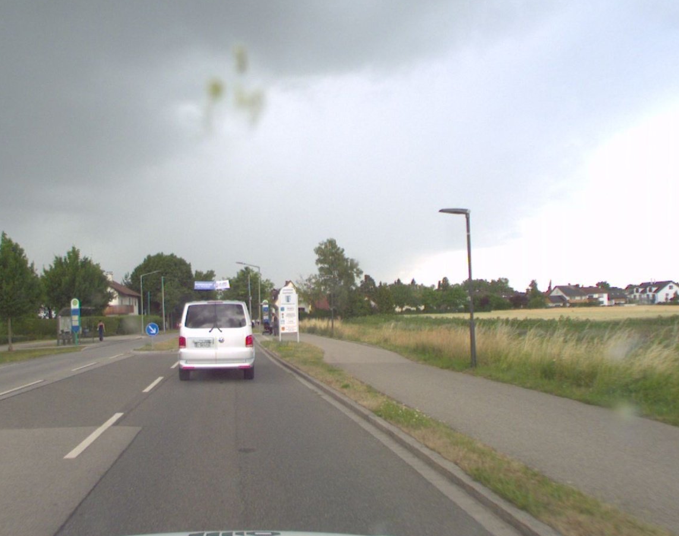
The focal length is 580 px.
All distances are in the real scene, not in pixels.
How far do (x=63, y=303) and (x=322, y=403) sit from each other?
35175 millimetres

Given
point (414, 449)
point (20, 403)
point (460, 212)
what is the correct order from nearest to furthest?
1. point (414, 449)
2. point (20, 403)
3. point (460, 212)

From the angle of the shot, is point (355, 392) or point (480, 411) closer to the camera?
point (480, 411)

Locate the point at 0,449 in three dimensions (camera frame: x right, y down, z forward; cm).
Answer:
(-391, 206, 589)

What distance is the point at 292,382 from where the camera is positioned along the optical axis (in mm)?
13362

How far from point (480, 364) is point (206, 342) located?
707cm

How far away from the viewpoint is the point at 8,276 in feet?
96.2

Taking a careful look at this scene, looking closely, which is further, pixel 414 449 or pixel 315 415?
pixel 315 415

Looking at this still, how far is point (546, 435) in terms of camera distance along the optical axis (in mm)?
7488

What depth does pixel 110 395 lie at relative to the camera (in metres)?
10.6

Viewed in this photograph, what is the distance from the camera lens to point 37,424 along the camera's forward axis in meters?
7.53

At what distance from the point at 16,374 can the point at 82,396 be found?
674cm

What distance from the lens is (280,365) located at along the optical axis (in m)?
17.9

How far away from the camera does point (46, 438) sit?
259 inches

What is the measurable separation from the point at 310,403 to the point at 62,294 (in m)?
34.8

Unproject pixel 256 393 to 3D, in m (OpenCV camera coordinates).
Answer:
(-1.74, 2.50, 11.34)

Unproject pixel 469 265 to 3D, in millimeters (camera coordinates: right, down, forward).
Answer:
(3105, -24, 15618)

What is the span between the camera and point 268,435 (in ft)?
23.5

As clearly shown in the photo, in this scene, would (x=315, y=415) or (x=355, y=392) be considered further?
(x=355, y=392)

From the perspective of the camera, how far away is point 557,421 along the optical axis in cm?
852

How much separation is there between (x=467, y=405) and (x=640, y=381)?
309 centimetres

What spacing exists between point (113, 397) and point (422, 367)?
9.33m

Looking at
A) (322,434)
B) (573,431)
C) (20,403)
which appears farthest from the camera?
(20,403)
